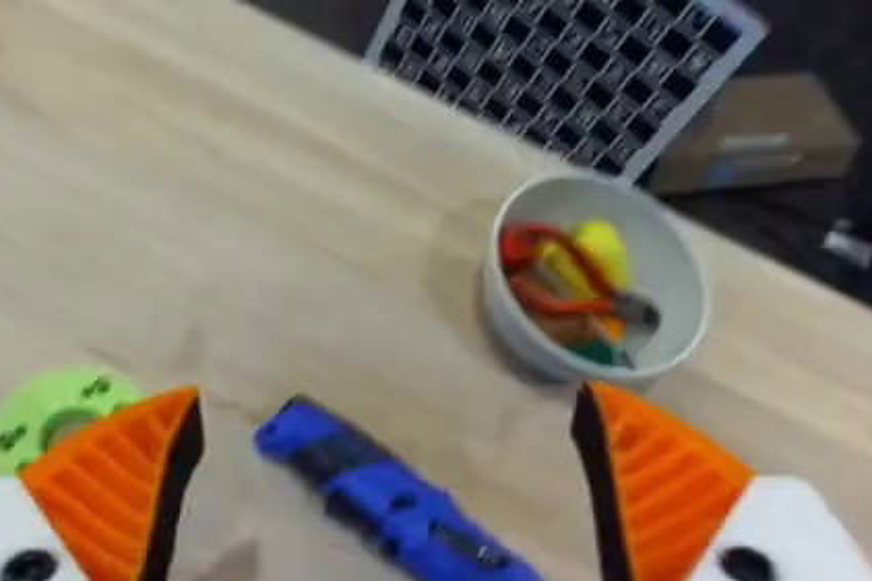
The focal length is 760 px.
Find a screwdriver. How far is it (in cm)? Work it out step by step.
Pixel: (416, 522)
Edges: (396, 567), (452, 498)
Apparent size = sqrt((452 - 396)^2 + (567 - 498)^2) = 89 px
True size ≈ 5.0 cm
Distance from the camera = focal length * true size / apparent size = 760 * 5.0 / 89 = 42.7 cm
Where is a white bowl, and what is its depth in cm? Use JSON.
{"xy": [602, 278], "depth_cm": 49.6}
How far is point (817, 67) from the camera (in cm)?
221.9
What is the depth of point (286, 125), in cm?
55.9
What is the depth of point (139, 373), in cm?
45.8
